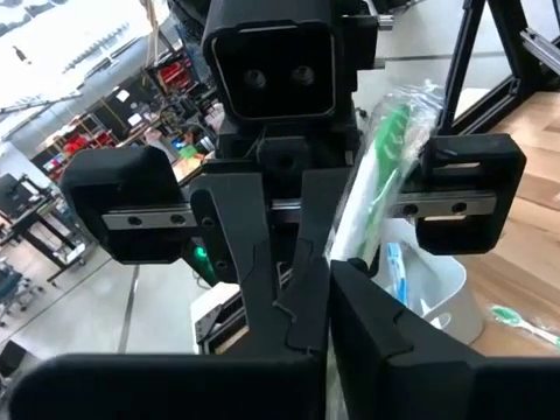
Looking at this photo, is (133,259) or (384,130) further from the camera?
(133,259)

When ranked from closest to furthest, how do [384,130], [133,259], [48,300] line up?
[384,130] → [133,259] → [48,300]

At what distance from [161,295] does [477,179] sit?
11.344ft

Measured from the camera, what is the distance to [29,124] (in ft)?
16.551

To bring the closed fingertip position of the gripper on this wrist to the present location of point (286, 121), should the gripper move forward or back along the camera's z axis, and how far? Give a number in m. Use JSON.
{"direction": "forward", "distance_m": 0.054}

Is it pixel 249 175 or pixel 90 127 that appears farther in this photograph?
pixel 90 127

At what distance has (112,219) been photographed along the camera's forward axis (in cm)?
17.1

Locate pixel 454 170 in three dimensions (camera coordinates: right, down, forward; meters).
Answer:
(0.072, -0.016, 0.152)

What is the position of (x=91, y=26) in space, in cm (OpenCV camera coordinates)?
(-234.7, -229.5, 483.7)

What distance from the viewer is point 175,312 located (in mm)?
2960

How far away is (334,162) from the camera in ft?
0.531

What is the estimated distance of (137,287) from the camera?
12.525 feet

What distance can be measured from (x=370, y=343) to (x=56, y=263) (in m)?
6.233

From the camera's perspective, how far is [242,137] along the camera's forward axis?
16.7 cm

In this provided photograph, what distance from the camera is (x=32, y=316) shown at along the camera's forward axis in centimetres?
480.7

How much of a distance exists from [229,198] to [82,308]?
4.751m

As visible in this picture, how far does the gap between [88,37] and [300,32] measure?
5.730 meters

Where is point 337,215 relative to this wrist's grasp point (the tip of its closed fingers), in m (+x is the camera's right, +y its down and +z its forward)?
(0.002, -0.018, 0.013)

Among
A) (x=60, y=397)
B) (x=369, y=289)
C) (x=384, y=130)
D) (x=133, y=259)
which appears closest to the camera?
(x=60, y=397)

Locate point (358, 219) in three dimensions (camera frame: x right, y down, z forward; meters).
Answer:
(0.024, 0.003, 0.113)

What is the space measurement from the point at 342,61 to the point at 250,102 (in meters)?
0.040

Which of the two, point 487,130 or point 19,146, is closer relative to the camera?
point 487,130

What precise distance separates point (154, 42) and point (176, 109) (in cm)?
163.2

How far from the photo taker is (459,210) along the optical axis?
158mm

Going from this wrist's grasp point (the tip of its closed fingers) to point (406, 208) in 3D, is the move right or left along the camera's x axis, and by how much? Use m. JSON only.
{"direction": "right", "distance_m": 0.038}

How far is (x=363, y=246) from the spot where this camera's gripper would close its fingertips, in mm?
12

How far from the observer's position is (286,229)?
156 millimetres
